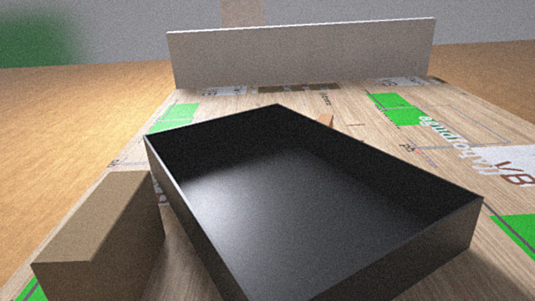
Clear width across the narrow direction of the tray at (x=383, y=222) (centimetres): 18 cm
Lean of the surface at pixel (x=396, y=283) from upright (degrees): 0 deg
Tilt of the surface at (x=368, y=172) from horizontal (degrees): 90 deg
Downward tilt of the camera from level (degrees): 26 deg
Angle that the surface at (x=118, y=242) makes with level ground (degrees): 90 deg
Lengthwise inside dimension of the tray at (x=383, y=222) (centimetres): 28 cm
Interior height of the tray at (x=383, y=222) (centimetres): 5 cm
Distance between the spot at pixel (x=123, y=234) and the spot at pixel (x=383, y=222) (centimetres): 21 cm
